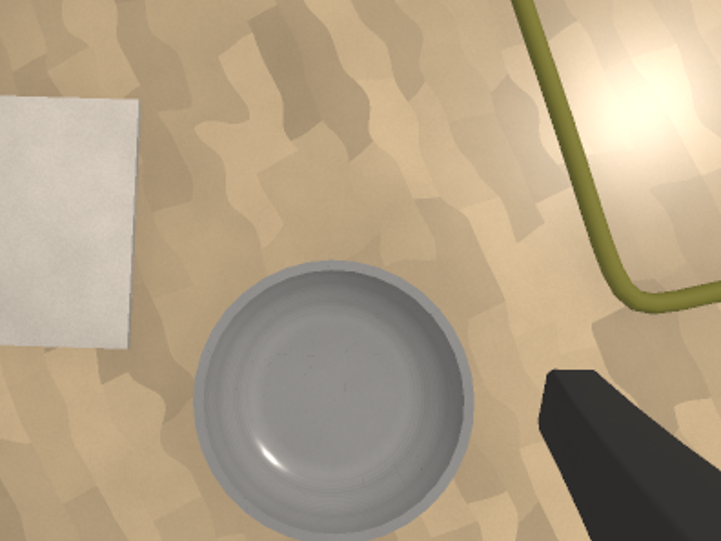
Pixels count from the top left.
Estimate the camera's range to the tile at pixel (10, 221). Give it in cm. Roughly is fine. 23 centimeters
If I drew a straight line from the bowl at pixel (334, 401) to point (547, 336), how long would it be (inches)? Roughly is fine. 3 inches
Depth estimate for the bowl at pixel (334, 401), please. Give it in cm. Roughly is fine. 23 centimeters
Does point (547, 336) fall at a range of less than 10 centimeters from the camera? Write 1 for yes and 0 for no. 0
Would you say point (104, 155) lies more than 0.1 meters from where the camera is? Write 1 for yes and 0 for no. 1
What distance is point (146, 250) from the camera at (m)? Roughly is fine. 0.23 meters
